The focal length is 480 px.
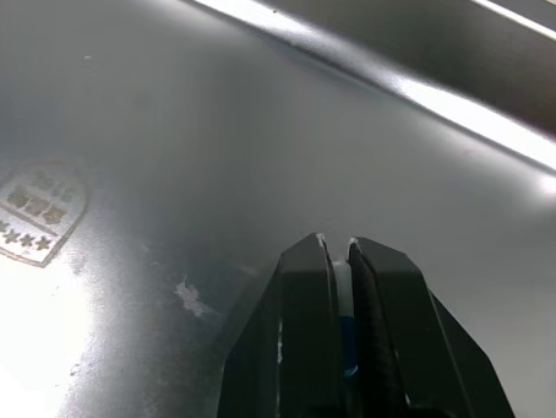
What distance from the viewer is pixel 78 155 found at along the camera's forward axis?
111 millimetres

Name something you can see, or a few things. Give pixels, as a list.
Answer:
- blue-white capsule (343, 311)

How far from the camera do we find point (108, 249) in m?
0.10

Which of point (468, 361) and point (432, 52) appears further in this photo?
point (432, 52)

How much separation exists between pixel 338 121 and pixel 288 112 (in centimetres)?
1.3

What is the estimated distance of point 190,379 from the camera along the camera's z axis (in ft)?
0.30

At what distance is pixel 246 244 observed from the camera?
0.11m

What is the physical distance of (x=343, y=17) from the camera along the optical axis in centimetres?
12.5

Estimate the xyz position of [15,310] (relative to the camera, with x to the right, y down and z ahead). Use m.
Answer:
(-0.051, 0.020, 0.095)

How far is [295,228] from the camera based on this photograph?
0.11 m

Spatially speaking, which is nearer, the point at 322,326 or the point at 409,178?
the point at 322,326

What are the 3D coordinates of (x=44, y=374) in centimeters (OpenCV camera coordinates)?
(-4.3, 3.1, 9.0)

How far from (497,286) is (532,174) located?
35mm

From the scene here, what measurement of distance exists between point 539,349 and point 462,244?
2.9 centimetres

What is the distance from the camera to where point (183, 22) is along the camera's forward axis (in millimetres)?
133

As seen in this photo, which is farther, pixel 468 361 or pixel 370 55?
pixel 370 55

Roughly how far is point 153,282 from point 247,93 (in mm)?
55

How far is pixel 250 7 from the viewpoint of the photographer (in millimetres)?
132
